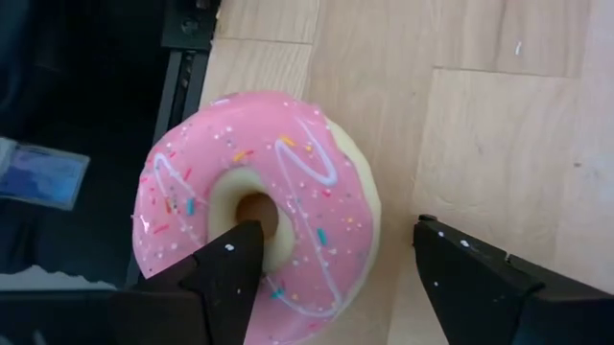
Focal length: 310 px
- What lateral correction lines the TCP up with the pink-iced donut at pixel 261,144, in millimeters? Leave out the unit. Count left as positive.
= 24
